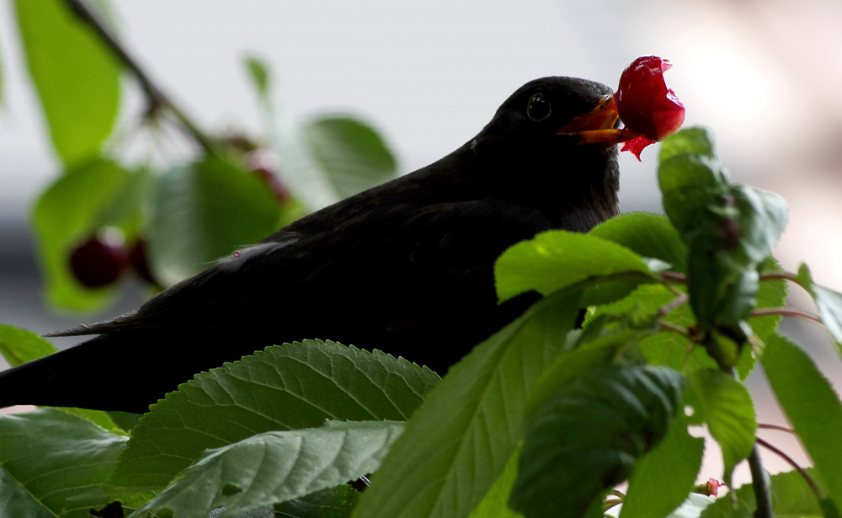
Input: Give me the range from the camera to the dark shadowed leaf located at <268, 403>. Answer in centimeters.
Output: 34.7 centimeters.
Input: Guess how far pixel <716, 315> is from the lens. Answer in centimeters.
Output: 26.2 centimeters.
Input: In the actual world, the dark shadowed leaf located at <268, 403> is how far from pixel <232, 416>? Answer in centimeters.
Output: 0.9 centimeters.
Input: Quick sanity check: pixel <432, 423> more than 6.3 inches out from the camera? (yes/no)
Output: Yes.
